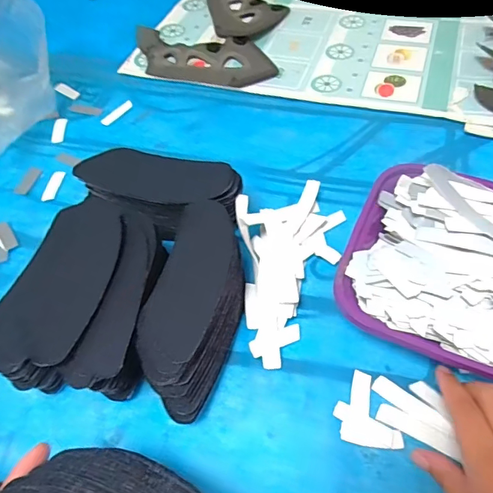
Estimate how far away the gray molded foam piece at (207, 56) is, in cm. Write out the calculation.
Edge pixels: (141, 50), (278, 69)
Physical size ≈ 19.5 cm
Size in pixels = √((278 − 141)² + (69 − 50)²) = 138 px
Focal length ≈ 430 px
Depth = focal length × physical size ÷ size in pixels = 430 × 19.5 ÷ 138 = 60.8 cm
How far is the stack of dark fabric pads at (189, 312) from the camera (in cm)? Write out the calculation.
Edge pixels: (230, 215), (155, 392)
Physical size ≈ 15.4 cm
Size in pixels = √((230 − 155)² + (392 − 215)²) = 192 px
Depth = focal length × physical size ÷ size in pixels = 430 × 15.4 ÷ 192 = 34.5 cm
